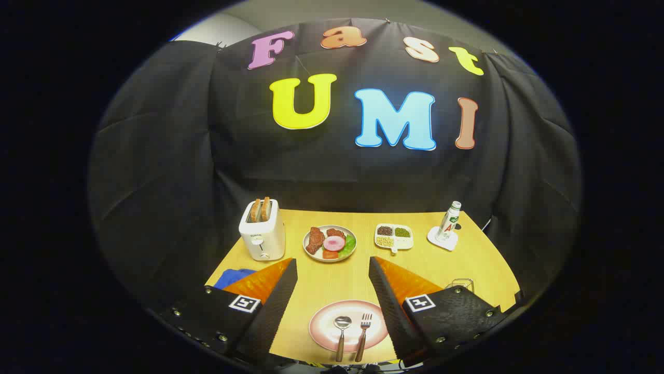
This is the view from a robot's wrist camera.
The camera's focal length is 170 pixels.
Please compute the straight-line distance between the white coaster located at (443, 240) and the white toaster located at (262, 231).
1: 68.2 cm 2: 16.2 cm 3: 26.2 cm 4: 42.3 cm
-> 1
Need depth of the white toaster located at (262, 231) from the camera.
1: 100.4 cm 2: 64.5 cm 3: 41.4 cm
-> 3
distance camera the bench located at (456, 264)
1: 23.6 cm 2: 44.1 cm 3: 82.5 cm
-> 2
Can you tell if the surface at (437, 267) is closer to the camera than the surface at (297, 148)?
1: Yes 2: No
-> 1
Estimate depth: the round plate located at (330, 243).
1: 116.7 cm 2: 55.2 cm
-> 2
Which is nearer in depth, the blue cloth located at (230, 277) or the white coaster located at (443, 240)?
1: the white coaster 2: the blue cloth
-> 2
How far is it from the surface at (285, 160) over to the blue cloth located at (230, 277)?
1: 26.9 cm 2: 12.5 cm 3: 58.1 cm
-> 3
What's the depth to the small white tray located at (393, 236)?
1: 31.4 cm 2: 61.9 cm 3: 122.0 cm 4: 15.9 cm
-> 2
